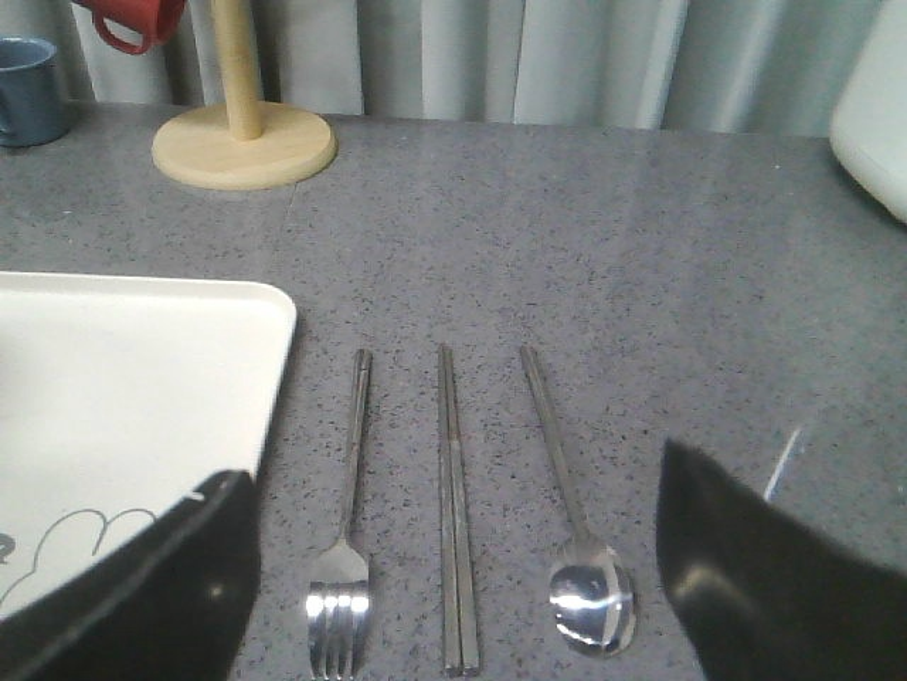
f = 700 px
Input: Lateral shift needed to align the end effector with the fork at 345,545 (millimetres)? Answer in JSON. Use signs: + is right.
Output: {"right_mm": -48}
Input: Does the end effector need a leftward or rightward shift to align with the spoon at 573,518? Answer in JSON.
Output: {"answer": "right"}
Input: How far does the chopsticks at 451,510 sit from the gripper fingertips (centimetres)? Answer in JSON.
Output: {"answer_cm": 21.9}
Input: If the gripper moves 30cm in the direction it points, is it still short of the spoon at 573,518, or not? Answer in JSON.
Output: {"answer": false}
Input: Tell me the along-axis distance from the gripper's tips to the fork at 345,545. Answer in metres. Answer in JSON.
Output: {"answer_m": 0.146}
